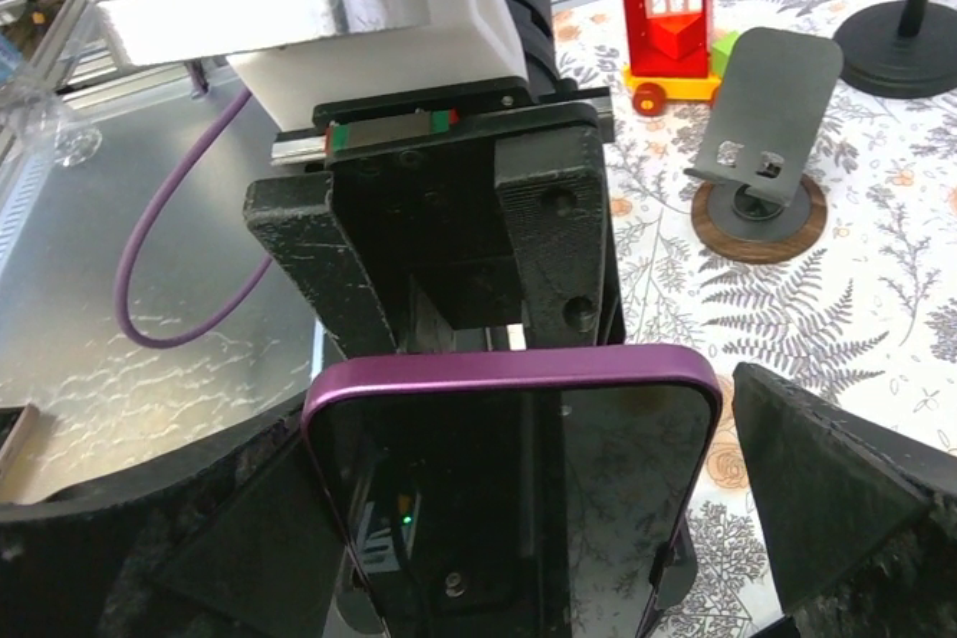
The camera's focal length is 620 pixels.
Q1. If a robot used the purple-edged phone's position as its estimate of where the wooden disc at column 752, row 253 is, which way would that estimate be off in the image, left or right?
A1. left

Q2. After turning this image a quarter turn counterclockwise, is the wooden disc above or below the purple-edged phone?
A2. above

